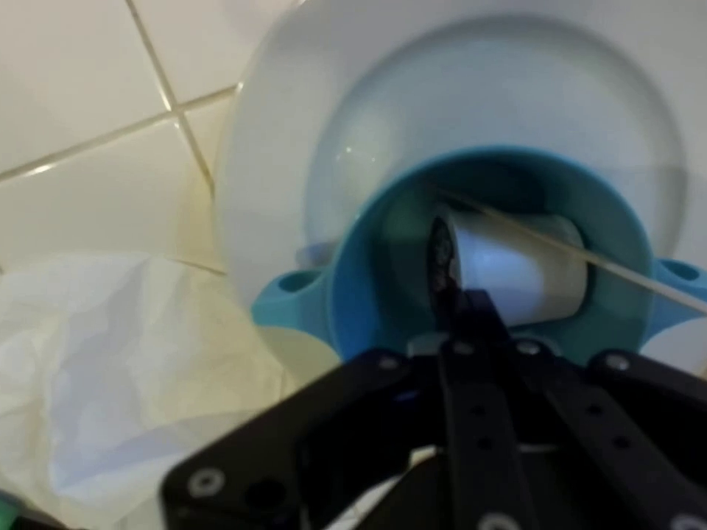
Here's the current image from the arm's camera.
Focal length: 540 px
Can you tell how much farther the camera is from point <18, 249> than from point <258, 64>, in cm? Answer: Point <18, 249> is farther by 5.8 centimeters.
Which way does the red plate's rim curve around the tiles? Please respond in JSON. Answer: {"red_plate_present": false, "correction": "The plate is white, not red."}
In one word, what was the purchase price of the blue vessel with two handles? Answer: Unknown
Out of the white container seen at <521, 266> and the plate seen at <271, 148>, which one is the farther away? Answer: I think the plate.
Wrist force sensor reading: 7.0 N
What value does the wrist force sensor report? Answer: It reports 7.0 N.
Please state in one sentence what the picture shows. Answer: A black gripper reaches towards a blue two-handled vessel that holds a white cylindrical object and sits on a pale plate, with white tiles and a crumpled white sheet alongside.
